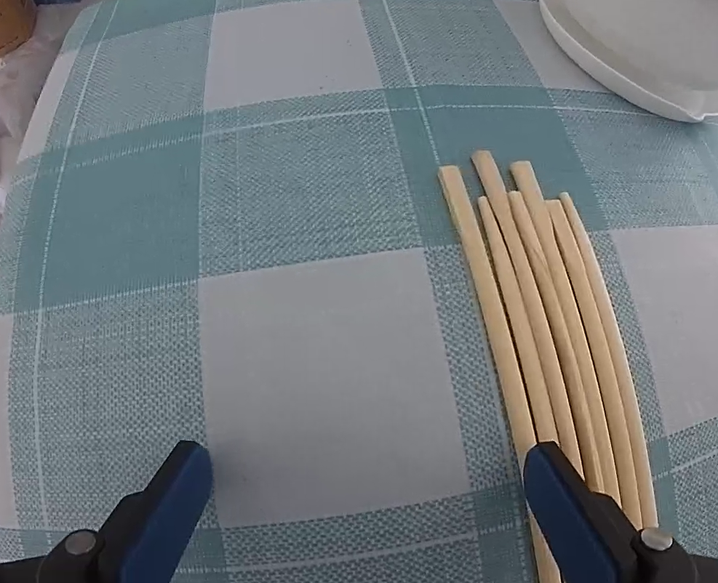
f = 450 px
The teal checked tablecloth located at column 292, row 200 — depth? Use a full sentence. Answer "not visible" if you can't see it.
The camera sees the teal checked tablecloth located at column 292, row 200 at a depth of 14.3 cm.

